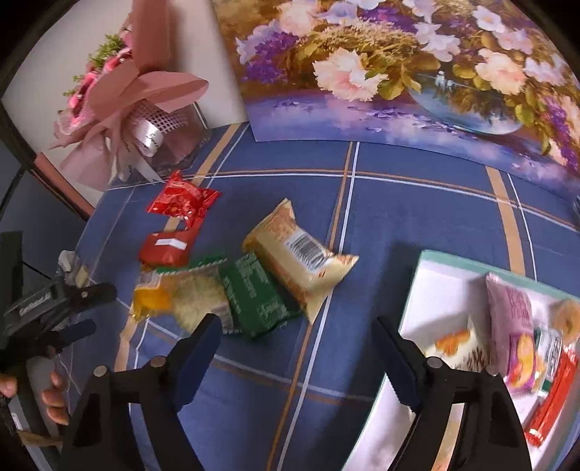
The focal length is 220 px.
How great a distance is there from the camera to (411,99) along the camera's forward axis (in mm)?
193

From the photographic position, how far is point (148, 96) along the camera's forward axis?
16.9cm

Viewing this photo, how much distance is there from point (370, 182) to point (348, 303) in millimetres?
141

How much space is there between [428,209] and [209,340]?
0.763 ft

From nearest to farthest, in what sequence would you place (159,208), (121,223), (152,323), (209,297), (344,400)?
(344,400) → (209,297) → (152,323) → (159,208) → (121,223)

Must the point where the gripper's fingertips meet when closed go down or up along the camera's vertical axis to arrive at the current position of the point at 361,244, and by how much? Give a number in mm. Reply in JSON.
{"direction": "up", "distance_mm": 46}

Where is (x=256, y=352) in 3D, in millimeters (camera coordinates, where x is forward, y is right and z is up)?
(185, -33, -88)

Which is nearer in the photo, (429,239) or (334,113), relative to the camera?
(429,239)

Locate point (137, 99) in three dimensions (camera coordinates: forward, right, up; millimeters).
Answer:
(166, -186, 185)

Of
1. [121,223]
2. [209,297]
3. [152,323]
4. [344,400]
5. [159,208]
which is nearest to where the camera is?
[344,400]

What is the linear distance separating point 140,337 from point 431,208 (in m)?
0.377

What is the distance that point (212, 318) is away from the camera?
9.8 centimetres

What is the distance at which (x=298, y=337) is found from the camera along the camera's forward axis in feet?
0.599

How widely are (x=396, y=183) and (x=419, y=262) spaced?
0.118 meters

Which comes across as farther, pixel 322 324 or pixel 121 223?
pixel 121 223

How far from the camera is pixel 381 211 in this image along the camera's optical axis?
0.218m

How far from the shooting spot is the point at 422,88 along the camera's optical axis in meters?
0.175

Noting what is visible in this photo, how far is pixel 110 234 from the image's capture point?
34.0 centimetres

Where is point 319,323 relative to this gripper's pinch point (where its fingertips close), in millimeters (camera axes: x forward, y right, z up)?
(55, 22, -23)

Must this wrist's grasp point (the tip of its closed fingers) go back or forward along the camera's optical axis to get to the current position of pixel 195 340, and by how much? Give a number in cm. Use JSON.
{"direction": "back", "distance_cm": 4.8}

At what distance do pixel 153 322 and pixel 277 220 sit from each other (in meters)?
0.195

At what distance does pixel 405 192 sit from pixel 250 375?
0.808ft

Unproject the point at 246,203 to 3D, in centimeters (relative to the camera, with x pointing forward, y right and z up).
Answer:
(26.8, -5.9, 6.4)

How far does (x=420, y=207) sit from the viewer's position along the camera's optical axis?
0.209 m

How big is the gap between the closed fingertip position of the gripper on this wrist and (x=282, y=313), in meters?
0.043

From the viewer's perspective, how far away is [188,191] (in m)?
0.246
